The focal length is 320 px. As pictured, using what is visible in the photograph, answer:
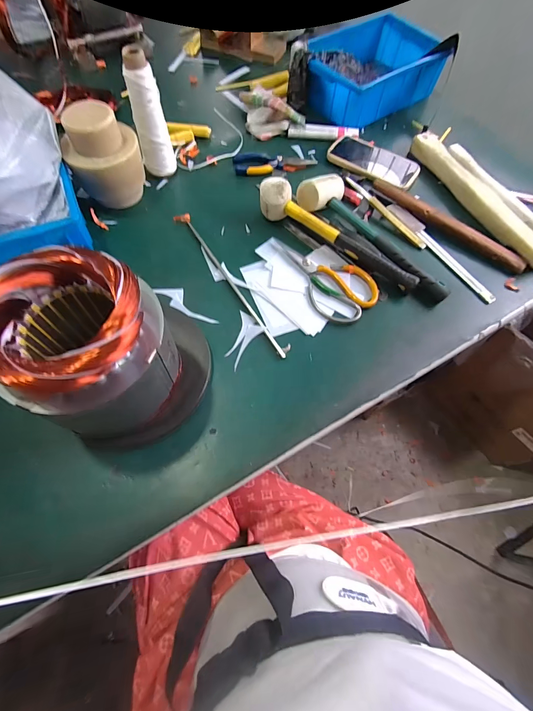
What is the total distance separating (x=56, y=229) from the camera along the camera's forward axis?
428 millimetres

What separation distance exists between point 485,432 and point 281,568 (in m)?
1.001

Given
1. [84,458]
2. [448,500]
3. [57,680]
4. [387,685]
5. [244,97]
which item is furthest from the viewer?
[448,500]

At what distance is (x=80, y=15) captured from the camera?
0.700 meters

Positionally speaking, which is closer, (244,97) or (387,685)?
(387,685)

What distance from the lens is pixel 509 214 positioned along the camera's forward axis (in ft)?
1.726

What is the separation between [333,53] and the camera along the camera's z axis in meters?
0.697

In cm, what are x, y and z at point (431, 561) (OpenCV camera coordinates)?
(51.2, 64.3, 99.0)

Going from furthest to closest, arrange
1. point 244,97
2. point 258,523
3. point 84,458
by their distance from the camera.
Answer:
1. point 244,97
2. point 258,523
3. point 84,458

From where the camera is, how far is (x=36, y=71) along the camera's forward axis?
2.371ft

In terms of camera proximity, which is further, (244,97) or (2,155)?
(244,97)

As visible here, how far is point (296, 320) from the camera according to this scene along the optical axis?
456 mm

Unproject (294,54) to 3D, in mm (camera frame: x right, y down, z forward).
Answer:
(56, -609, 639)

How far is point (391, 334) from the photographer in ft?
1.530

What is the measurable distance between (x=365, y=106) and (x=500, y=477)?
122.1 centimetres

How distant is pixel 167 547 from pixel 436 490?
3.231 feet

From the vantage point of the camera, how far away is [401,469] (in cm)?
111.8

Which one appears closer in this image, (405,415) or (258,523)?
(258,523)

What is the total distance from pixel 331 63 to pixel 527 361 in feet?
2.825

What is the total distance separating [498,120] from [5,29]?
164.1 cm

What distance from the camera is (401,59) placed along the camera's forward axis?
748 mm

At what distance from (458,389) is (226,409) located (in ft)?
3.165

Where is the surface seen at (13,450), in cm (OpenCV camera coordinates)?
(-29.9, 11.2, 37.0)
